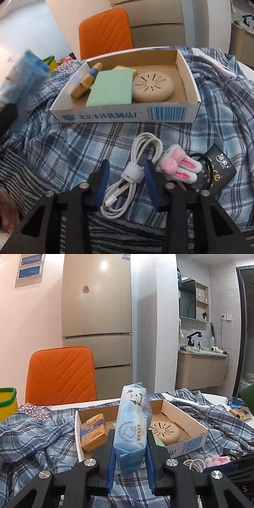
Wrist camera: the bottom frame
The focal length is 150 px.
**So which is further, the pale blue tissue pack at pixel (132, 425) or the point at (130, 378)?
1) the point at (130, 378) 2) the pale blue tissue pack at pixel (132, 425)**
1

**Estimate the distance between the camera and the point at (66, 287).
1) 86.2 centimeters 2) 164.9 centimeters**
1

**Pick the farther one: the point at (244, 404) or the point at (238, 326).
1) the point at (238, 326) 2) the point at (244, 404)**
1

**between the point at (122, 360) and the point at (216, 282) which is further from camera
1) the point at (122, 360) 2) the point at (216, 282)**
2

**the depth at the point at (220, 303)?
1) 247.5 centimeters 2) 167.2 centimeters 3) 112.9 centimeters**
2

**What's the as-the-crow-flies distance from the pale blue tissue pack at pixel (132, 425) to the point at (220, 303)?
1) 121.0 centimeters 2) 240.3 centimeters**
2

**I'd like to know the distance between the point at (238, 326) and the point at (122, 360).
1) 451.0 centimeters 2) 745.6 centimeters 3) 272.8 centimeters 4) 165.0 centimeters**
4

